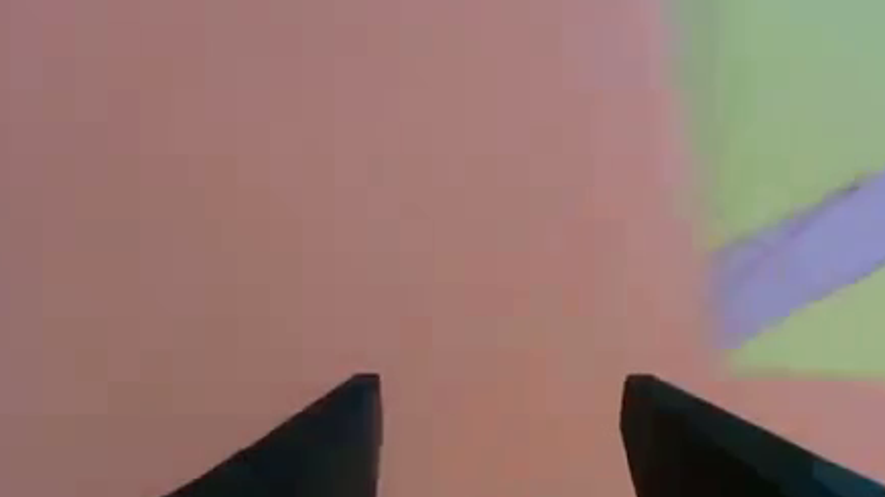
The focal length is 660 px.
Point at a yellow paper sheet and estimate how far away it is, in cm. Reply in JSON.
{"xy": [867, 333], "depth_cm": 21.4}
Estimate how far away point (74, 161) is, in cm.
19.1
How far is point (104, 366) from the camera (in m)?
0.18
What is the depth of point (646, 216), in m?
0.21
